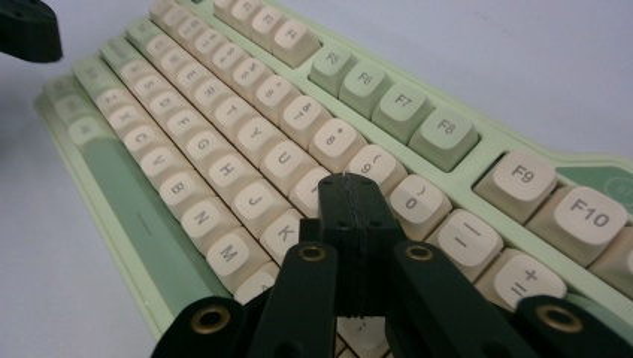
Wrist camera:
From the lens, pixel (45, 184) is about 0.185 m away.
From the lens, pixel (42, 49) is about 0.144 m away.
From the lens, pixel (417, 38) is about 0.192 m away.
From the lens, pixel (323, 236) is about 0.074 m away.
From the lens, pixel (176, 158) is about 0.140 m away.
